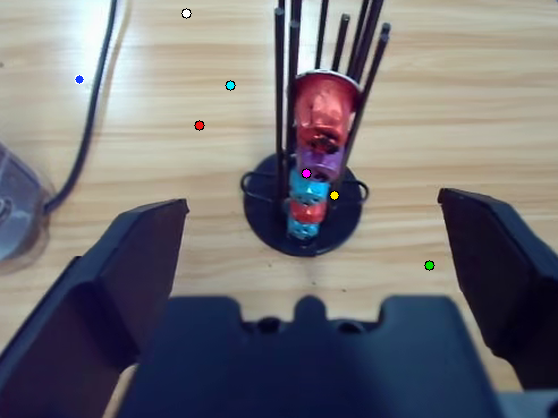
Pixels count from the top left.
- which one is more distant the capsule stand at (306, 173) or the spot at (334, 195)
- The spot at (334, 195)
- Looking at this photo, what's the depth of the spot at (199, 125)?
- About 34.9 cm
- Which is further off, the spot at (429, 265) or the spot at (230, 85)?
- The spot at (230, 85)
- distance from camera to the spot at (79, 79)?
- About 36.7 cm
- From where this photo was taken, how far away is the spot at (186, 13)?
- About 41.1 cm
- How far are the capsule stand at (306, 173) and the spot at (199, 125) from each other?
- About 19.7 cm
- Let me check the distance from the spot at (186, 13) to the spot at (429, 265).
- About 39.1 cm
